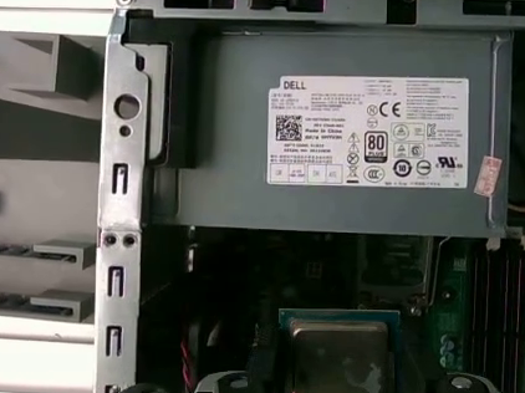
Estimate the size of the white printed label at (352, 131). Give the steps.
Real size ≈ 7.7 cm
Endpoints: (269, 130), (467, 133)
Size in pixels = sqrt((467 - 269)^2 + (133 - 130)^2) = 198 px
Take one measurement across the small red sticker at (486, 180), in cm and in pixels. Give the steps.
Real size ≈ 1.5 cm
Endpoints: (482, 196), (493, 157)
Size in pixels = sqrt((493 - 482)^2 + (196 - 157)^2) = 41 px
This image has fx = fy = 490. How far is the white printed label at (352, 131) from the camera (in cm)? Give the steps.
Depth = focal length * real size / size in pixels = 490 * 7.7 / 198 = 19.1 cm
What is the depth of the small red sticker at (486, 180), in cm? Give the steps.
Depth = focal length * real size / size in pixels = 490 * 1.5 / 41 = 17.9 cm
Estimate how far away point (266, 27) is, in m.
0.19
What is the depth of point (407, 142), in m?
0.19
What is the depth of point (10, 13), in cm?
36.5
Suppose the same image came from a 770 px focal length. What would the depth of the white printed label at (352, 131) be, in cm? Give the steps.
Depth = focal length * real size / size in pixels = 770 * 7.7 / 198 = 29.9 cm
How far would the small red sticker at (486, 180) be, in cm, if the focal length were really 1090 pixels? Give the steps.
Depth = focal length * real size / size in pixels = 1090 * 1.5 / 41 = 39.9 cm
